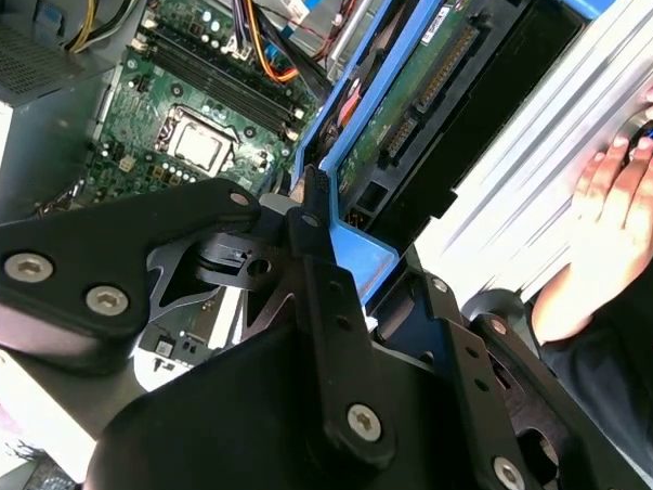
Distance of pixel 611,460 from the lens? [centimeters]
9.0 cm.
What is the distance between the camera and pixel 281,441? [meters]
0.064 m.
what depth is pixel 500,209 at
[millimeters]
471 mm.
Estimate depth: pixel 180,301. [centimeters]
10.3 cm.
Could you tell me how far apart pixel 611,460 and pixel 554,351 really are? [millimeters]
555 mm.
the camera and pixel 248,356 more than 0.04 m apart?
Yes.
